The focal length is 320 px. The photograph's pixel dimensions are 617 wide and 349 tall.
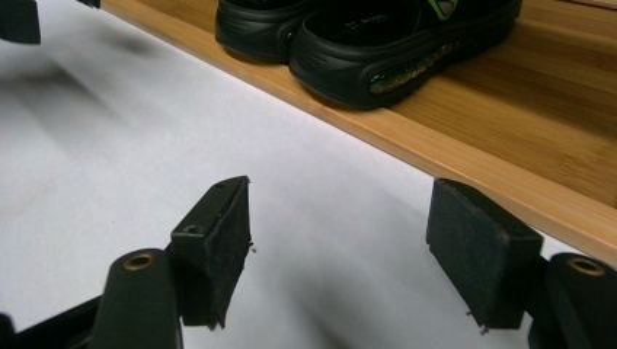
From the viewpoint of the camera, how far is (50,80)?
0.240 m

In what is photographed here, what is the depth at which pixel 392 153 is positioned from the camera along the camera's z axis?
6.46 inches

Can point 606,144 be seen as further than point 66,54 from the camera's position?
No

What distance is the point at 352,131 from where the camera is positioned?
17.4 centimetres

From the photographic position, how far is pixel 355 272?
0.129 metres

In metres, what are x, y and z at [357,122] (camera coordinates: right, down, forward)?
(0.026, -0.028, 0.170)

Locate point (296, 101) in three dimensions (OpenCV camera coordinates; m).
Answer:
(-0.007, -0.044, 0.191)

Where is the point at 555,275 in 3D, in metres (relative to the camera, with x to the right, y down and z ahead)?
(0.047, 0.019, 0.060)

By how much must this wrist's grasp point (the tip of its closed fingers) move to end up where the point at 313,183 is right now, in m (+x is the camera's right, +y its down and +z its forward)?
(-0.006, -0.002, 0.046)

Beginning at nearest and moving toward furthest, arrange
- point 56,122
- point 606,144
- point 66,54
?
1. point 606,144
2. point 56,122
3. point 66,54

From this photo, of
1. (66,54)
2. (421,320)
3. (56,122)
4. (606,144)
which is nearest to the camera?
(421,320)

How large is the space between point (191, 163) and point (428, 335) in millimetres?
139

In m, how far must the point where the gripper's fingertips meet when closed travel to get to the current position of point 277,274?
0.045

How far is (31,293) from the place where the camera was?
135 millimetres

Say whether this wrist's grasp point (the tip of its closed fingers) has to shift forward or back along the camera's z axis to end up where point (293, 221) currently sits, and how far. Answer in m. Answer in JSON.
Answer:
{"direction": "forward", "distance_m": 0.034}

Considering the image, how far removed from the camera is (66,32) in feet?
0.946

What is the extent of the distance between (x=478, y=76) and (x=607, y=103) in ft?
0.215

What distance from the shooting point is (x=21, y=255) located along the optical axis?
0.148 metres

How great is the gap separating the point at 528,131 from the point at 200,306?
0.174 metres

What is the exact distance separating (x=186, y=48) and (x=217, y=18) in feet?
0.149

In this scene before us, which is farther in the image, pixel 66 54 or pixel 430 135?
pixel 66 54

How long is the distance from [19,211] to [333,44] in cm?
18.5

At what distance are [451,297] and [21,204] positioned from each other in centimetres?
21.5

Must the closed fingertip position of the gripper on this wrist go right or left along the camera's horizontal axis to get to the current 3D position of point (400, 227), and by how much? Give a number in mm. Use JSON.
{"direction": "right", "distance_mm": 32}

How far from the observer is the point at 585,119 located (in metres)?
0.164

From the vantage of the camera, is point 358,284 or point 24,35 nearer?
point 358,284

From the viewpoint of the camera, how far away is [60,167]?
0.594ft
